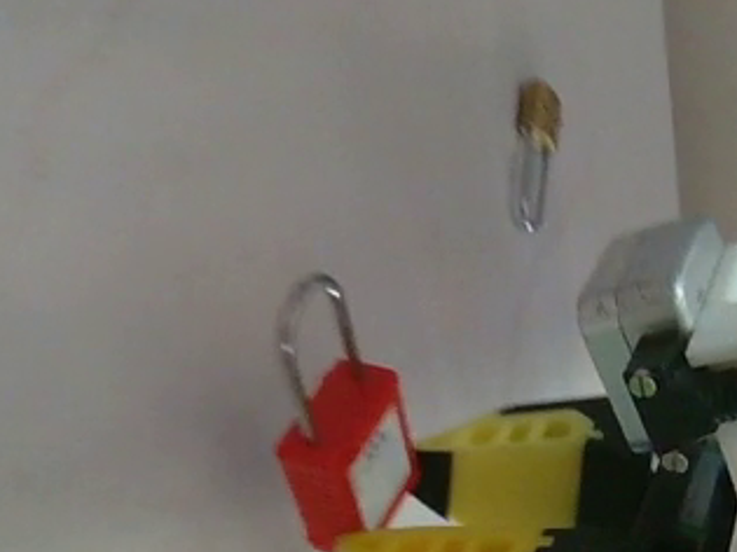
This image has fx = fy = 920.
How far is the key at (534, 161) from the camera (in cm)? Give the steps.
Actual size ~ 7.5 cm
Opposite edges: (529, 232), (540, 81)
Apparent size = sqrt((540 - 529)**2 + (232 - 81)**2) = 151 px
Depth = focal length * actual size / apparent size = 920 * 7.5 / 151 = 45.7 cm
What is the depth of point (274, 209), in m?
0.30
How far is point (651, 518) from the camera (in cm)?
22.2
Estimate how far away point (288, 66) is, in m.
0.31
